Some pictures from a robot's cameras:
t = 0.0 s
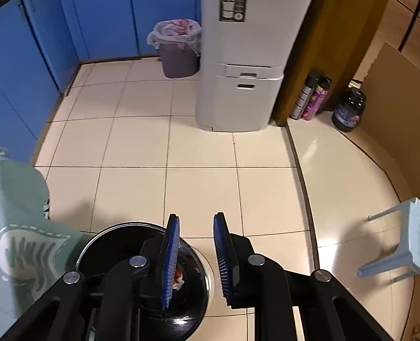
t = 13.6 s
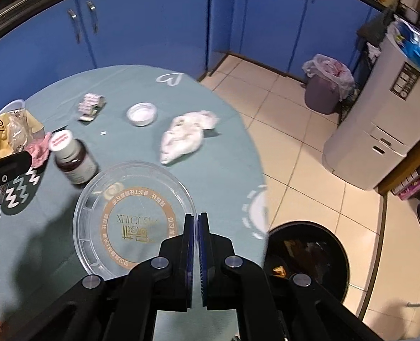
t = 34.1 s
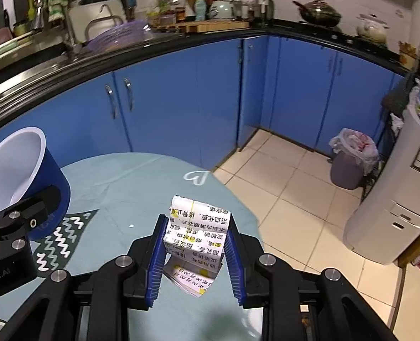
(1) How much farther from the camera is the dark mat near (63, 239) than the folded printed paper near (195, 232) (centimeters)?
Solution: 19.8 cm
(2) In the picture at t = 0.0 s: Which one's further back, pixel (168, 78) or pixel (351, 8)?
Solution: pixel (168, 78)
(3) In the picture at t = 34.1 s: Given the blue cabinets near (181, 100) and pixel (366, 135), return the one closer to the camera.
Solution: the blue cabinets near (181, 100)
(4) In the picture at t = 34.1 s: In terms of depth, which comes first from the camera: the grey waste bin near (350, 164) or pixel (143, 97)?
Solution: pixel (143, 97)
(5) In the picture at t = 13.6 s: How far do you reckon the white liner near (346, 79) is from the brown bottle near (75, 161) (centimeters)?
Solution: 135.2 cm
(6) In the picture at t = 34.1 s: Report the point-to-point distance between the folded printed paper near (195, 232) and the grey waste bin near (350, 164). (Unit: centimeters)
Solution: 129.3 cm
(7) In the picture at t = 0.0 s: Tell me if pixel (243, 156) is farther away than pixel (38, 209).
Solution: yes
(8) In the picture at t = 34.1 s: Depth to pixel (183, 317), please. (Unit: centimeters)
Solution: 23.2 cm
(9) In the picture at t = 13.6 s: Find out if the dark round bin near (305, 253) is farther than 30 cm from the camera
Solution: yes
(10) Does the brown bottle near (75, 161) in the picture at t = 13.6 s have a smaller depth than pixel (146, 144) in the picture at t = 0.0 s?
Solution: yes
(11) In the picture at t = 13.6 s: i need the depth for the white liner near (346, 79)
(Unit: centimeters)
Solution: 102.1 cm
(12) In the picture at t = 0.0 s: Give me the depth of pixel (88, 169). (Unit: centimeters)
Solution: 88.4 cm
